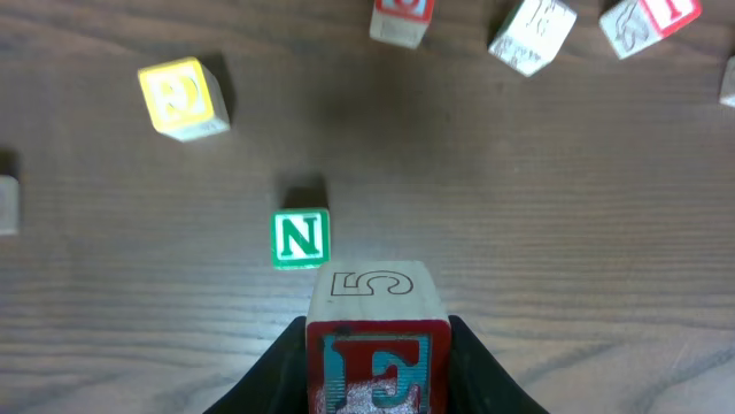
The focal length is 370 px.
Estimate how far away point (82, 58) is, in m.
0.207
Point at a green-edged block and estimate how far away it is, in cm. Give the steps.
Position in the image: (300, 225)
Endpoints: (299, 209), (301, 267)
Size in pixels = sqrt((301 - 299)**2 + (267 - 209)**2) = 58 px
True size ~ 3.0 cm
Depth = focal length * true size / size in pixels = 370 * 3.0 / 58 = 19.1 cm
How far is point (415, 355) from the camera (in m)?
0.074
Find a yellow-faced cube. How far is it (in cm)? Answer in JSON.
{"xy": [182, 93], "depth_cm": 18.3}
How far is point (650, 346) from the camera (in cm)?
24.0
